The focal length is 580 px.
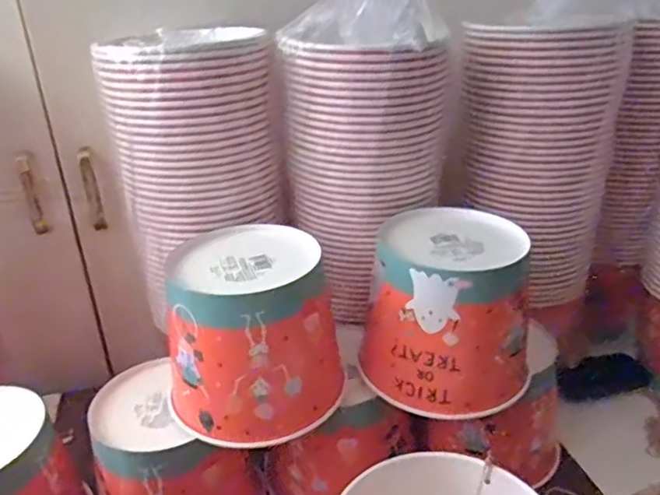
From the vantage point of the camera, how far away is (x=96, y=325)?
0.828 metres

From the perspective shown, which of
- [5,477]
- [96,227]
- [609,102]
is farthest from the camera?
[96,227]

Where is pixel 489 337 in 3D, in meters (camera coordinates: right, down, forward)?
(0.132, 0.075, 0.484)

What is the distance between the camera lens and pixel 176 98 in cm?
51.4

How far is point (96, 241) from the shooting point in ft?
2.453

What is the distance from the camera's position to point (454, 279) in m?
0.461

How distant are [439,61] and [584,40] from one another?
159 mm

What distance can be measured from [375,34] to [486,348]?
27.8 cm

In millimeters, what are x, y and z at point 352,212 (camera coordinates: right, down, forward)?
(22, -35, 583)

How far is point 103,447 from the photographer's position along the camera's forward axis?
1.648ft

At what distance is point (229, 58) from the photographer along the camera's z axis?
52.5 centimetres

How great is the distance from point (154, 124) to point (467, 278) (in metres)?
0.304

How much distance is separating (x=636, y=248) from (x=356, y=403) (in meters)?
0.467

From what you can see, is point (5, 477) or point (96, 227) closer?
point (5, 477)

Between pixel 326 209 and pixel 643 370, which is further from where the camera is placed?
pixel 643 370

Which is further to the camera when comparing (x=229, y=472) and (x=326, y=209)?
(x=326, y=209)

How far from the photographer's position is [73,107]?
2.194 feet

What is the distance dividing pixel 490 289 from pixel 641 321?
364 mm

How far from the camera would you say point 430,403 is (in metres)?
0.506

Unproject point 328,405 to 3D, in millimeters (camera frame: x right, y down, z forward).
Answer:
(-1, 139, 510)

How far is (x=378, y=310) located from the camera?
0.514 meters

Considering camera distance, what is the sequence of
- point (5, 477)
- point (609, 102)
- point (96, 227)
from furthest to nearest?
point (96, 227) → point (609, 102) → point (5, 477)

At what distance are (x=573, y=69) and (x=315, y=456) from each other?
451 millimetres
